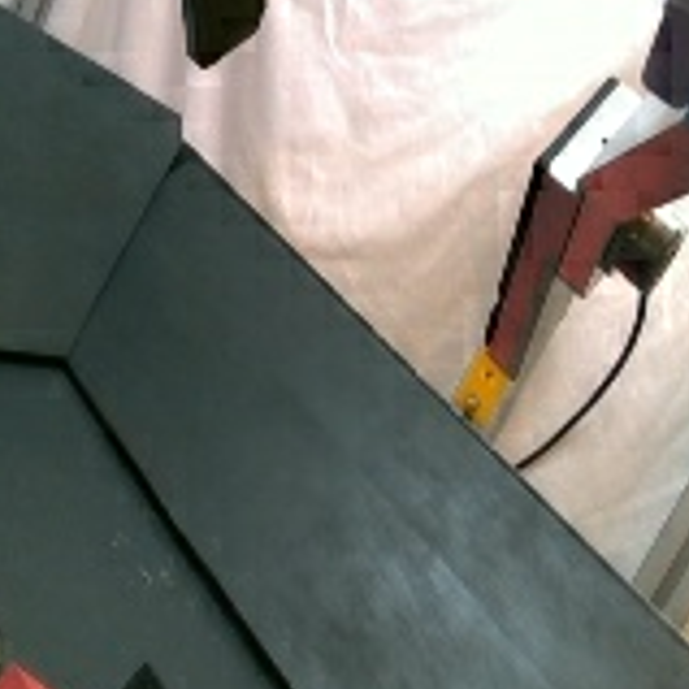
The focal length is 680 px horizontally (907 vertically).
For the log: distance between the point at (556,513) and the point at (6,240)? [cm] approx. 43.1cm
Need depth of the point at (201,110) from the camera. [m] approx. 0.787m
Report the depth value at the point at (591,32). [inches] approx. 24.1in
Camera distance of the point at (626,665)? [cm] approx. 44.1cm
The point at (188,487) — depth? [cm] approx. 48.3cm
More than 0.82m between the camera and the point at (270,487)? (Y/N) N
